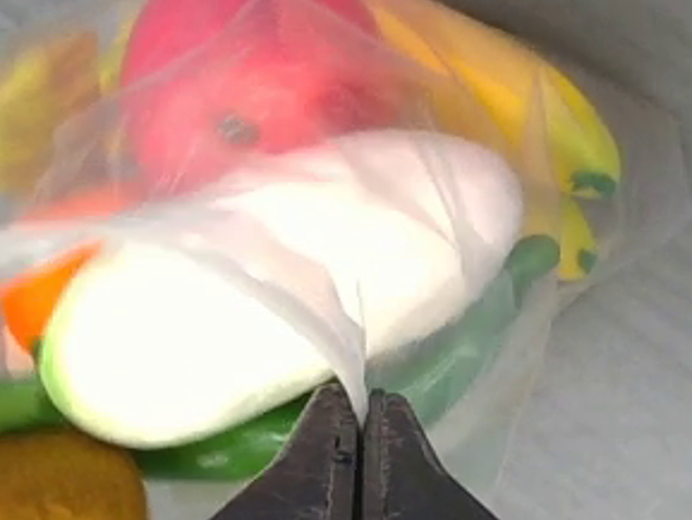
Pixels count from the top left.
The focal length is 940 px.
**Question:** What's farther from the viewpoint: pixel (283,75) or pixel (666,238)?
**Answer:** pixel (666,238)

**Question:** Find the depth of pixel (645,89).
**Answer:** 0.334 m

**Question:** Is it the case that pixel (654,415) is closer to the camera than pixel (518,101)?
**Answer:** no

